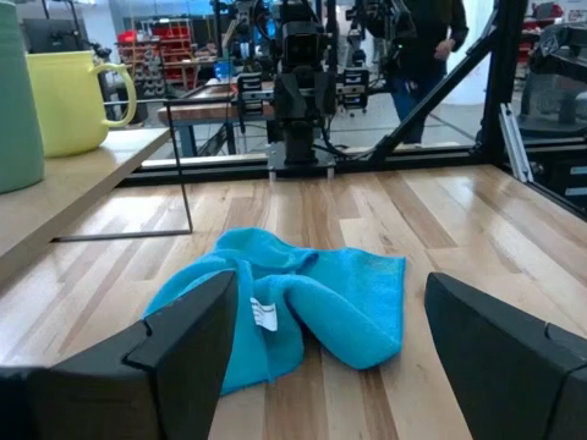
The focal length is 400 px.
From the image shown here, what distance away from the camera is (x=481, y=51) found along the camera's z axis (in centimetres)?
66.8

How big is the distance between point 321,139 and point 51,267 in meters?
0.491

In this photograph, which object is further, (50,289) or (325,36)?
(325,36)

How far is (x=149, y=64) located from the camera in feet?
16.161

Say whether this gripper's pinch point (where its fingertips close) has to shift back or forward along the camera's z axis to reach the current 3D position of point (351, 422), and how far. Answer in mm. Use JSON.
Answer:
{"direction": "forward", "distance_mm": 155}

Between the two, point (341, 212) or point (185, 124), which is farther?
point (185, 124)

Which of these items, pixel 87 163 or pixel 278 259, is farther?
pixel 278 259

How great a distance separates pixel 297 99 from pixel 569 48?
2.138 feet

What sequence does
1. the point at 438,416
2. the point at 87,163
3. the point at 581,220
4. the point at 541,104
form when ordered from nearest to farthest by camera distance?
the point at 438,416 → the point at 87,163 → the point at 581,220 → the point at 541,104

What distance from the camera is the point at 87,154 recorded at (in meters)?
0.385

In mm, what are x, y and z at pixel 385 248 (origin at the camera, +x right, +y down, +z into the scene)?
(112, 35, 478)

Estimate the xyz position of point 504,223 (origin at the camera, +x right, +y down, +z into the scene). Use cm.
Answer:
(28.2, 0.4, 51.9)

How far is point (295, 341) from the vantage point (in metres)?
0.308

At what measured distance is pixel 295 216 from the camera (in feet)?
1.901

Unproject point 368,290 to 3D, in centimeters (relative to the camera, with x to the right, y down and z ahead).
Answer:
(7.5, 7.0, 39.2)

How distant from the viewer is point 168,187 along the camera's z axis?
29.05 inches

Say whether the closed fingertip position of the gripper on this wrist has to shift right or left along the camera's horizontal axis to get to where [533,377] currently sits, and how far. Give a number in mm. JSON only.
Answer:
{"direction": "right", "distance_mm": 27}

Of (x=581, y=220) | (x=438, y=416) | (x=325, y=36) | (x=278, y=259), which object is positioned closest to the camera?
(x=438, y=416)

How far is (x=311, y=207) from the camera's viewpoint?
0.610m

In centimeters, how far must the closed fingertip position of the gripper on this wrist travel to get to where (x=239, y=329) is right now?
21.0

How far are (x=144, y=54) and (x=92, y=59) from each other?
513.3cm

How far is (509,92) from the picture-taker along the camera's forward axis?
2.264ft

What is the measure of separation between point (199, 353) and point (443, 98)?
2.358 feet

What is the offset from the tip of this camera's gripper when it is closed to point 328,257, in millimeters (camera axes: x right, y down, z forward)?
(27, 22, 339)

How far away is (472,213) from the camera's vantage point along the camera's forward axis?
554 mm

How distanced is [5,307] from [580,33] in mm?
1094

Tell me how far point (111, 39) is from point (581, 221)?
18.221 ft
